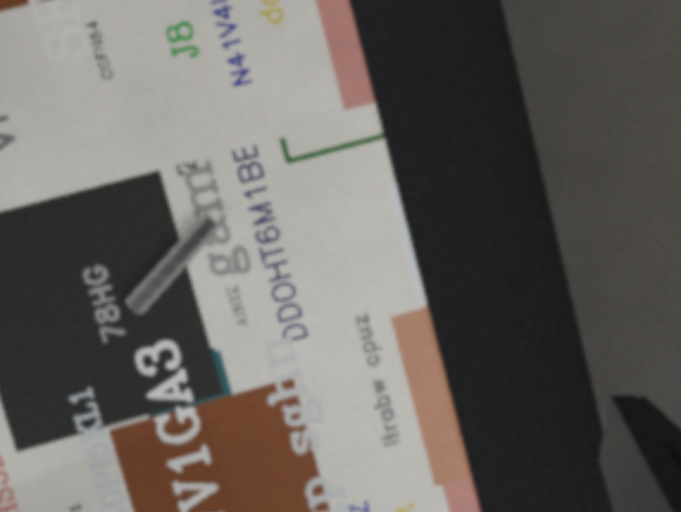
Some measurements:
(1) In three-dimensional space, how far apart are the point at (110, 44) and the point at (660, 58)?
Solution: 49.6 cm
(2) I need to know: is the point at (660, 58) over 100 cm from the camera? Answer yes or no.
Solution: no
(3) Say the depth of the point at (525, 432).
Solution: 112.3 cm
